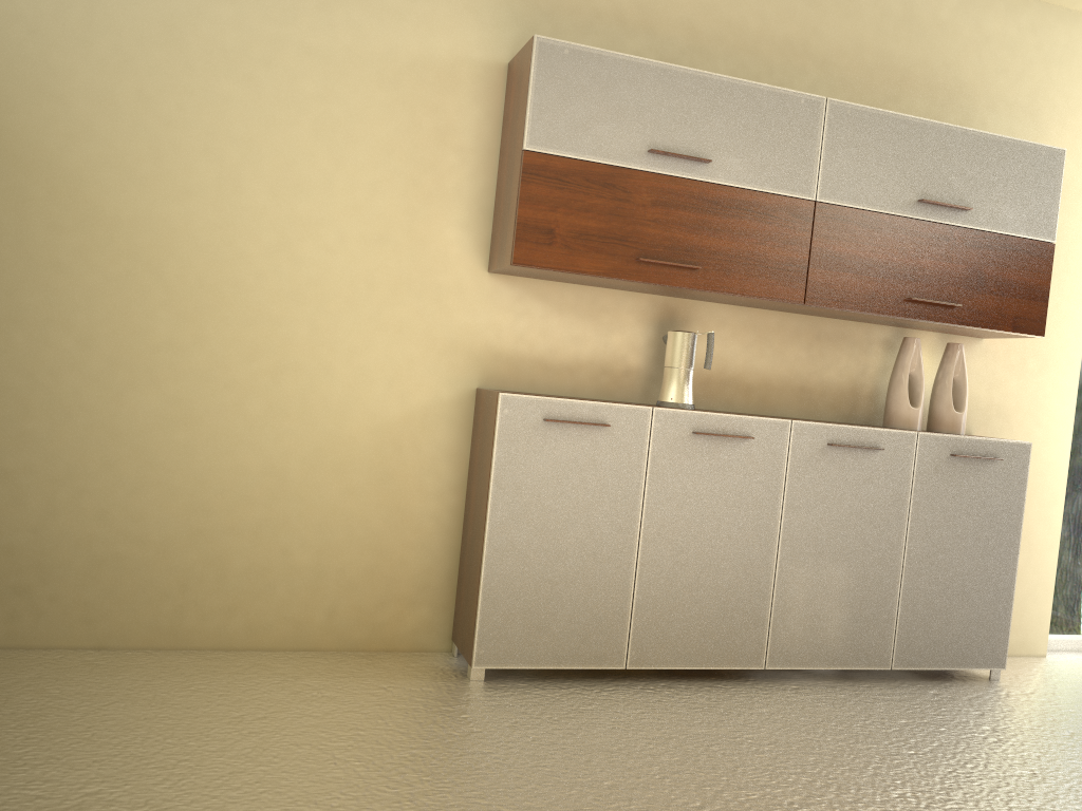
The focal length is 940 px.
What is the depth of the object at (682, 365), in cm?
361.1
